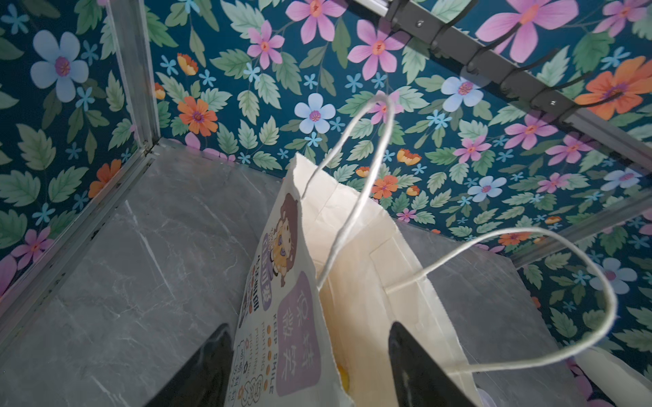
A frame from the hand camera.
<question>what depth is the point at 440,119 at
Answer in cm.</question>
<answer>48.9</answer>
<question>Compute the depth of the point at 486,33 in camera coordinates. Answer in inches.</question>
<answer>14.8</answer>
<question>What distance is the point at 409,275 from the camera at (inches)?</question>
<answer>8.5</answer>
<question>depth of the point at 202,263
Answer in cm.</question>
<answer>40.8</answer>
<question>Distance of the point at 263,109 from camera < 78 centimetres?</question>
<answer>yep</answer>
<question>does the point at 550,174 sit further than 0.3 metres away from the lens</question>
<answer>yep</answer>
